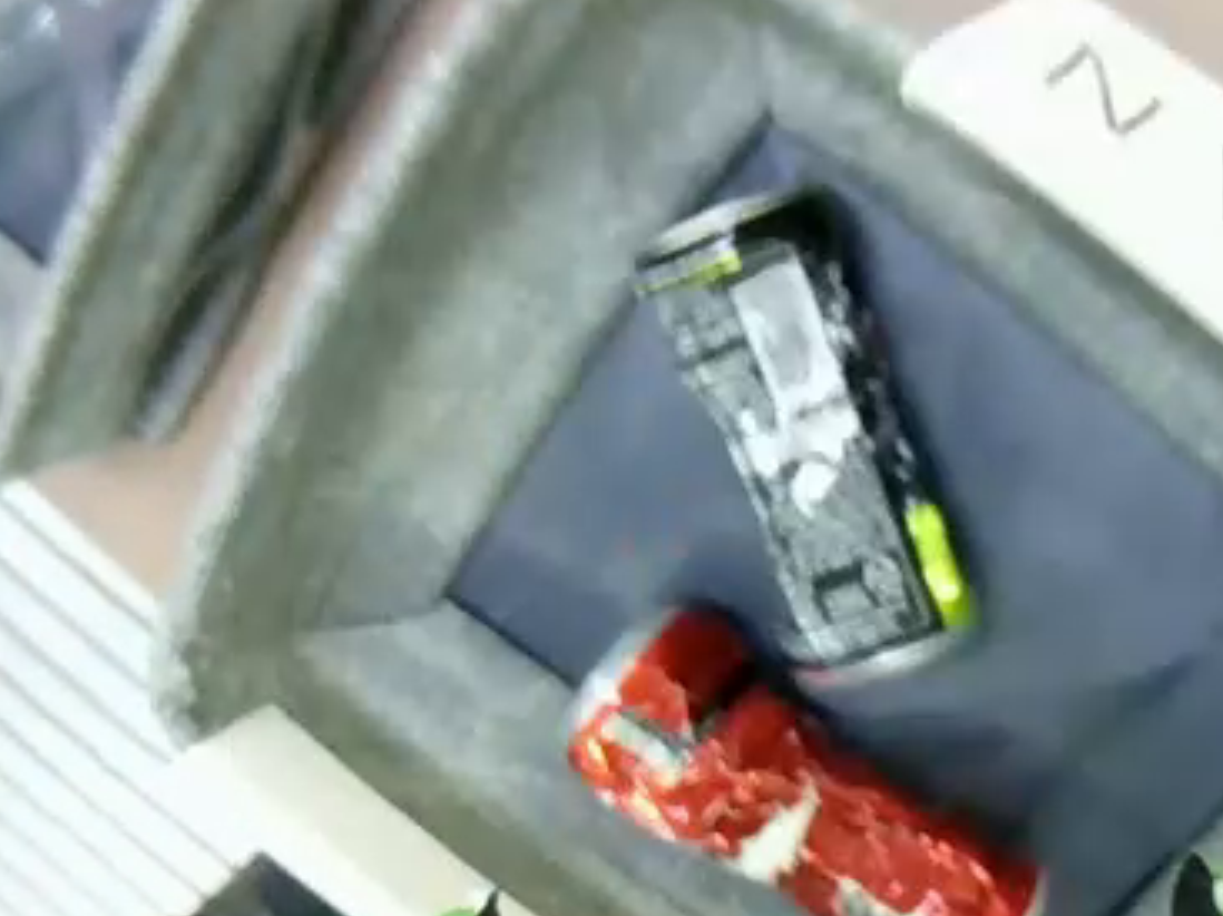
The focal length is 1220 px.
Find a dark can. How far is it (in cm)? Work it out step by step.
Pixel: (800, 442)
Edge pixels: (719, 209), (900, 662)
Span in the image = sqrt((900 - 719)^2 + (662 - 209)^2) = 488 px
Actual span: about 11.4 cm
Depth = focal length * actual span / span in the image = 1220 * 11.4 / 488 = 28.5 cm
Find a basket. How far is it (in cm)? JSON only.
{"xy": [332, 476], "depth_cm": 29.7}
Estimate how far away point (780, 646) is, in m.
0.34
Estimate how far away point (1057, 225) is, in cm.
27.1
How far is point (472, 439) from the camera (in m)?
0.31
